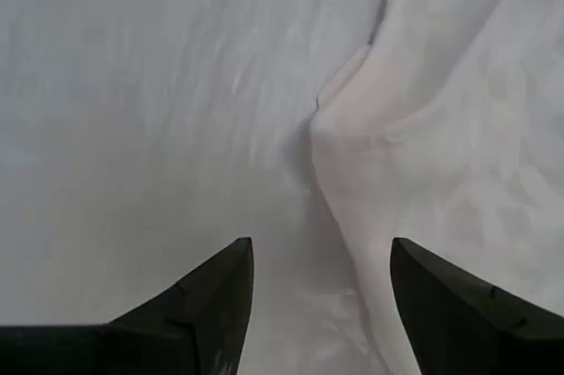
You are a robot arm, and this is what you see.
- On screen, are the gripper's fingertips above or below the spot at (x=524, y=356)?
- Above.
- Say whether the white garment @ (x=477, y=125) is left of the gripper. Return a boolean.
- False
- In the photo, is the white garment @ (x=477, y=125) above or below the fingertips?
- Above.
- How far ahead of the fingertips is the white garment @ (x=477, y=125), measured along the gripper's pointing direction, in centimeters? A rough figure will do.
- Approximately 6 centimeters.
